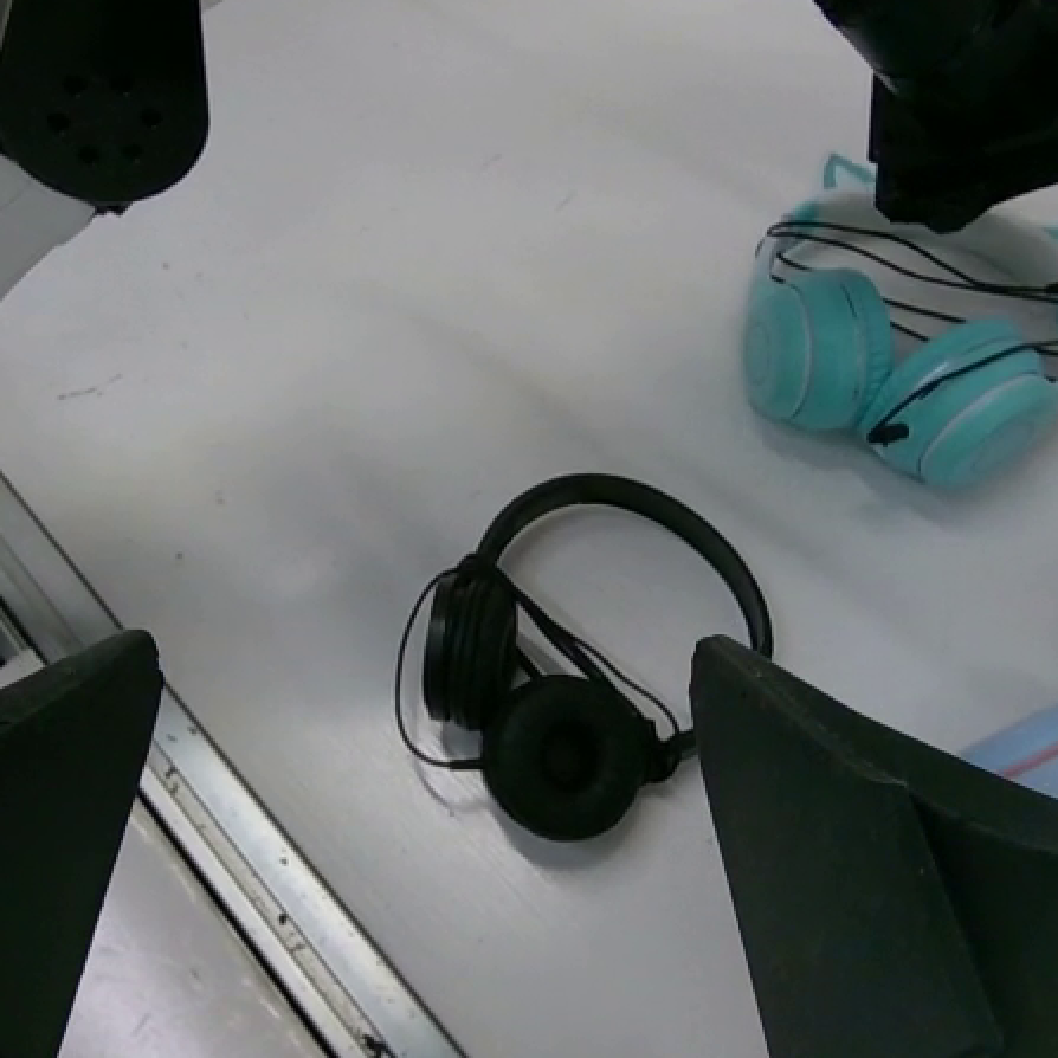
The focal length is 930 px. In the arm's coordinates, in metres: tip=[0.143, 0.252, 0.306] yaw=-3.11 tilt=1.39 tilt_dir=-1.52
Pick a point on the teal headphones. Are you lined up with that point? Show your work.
Teal headphones: at (952, 410)
Spot straight below the gripper: (529, 912)
Offset right in the image ≈ 0.203 m
Offset up in the image ≈ 0.202 m
Image right, in the arm's axes = (cos(yaw), sin(yaw)) = (cos(-3.11), sin(-3.11)) = (-1.000, -0.032)
Image up, in the arm's axes = (-sin(yaw), cos(yaw)) = (0.032, -1.000)
Move = offset right * image right + offset up * image up = 0.203 * (-1.000, -0.032) + 0.202 * (0.032, -1.000) = (-0.197, -0.208) m
Target = tip + move = (0.143, 0.252) + (-0.197, -0.208) = (-0.054, 0.044) m
Distance to move = sqrt((-0.197)^2 + (-0.208)^2) = 0.286 m
Lined up (within 0.02 m)? 0.286 >= 0.02, so no
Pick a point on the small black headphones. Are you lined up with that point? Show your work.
Small black headphones: at (569, 744)
Spot straight below the gripper: (529, 912)
Offset right in the image ≈ 0.022 m
Offset up in the image ≈ 0.059 m
Image right, in the arm's axes = (cos(yaw), sin(yaw)) = (cos(-3.11), sin(-3.11)) = (-1.000, -0.032)
Image up, in the arm's axes = (-sin(yaw), cos(yaw)) = (0.032, -1.000)
Move = offset right * image right + offset up * image up = 0.022 * (-1.000, -0.032) + 0.059 * (0.032, -1.000) = (-0.020, -0.060) m
Target = tip + move = (0.143, 0.252) + (-0.020, -0.060) = (0.123, 0.192) m
Distance to move = sqrt((-0.020)^2 + (-0.060)^2) = 0.063 m
Lined up (within 0.02 m)? 0.063 >= 0.02, so no
